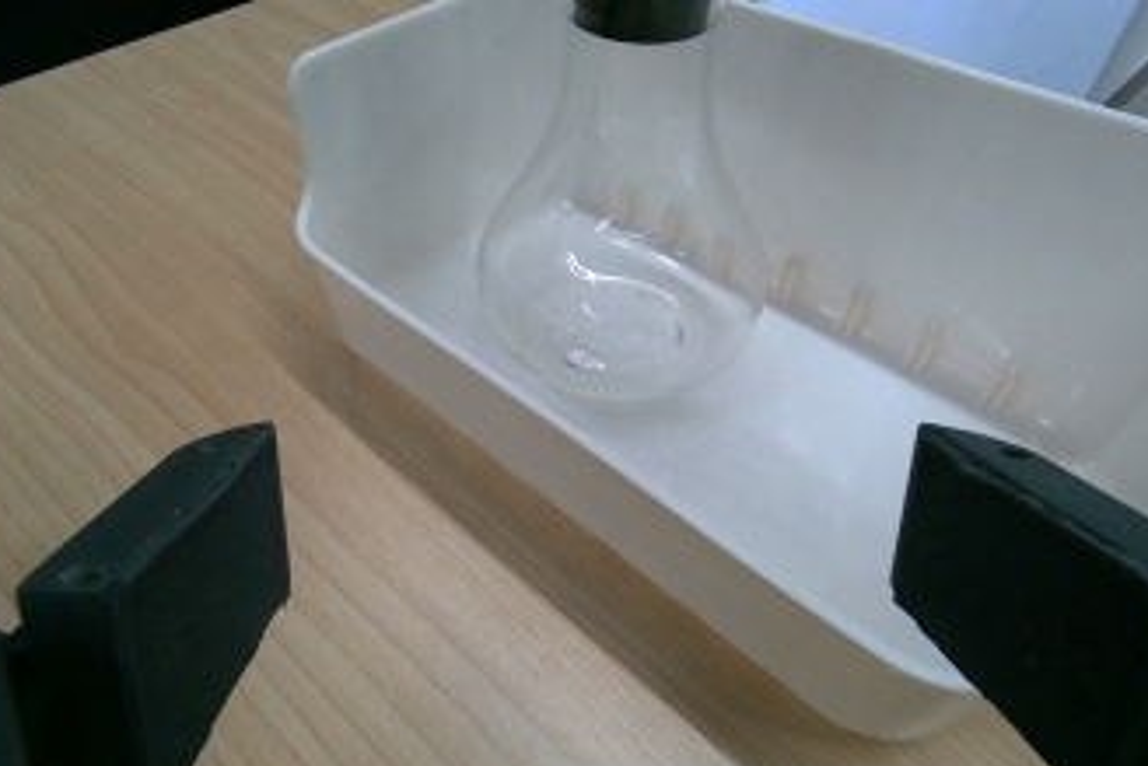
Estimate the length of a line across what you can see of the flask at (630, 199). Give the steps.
Real size ≈ 7.0 cm
Edges: (505, 199), (736, 199)
Apparent size = 736 - 505 = 231 px
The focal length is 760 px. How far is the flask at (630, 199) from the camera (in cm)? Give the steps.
Distance = focal length × real size / apparent size = 760 × 7.0 / 231 = 23.0 cm
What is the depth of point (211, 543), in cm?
7.7
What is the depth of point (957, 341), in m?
0.237
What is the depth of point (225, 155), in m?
0.360
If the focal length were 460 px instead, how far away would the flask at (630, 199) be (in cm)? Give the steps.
Distance = focal length × real size / apparent size = 460 × 7.0 / 231 = 13.9 cm
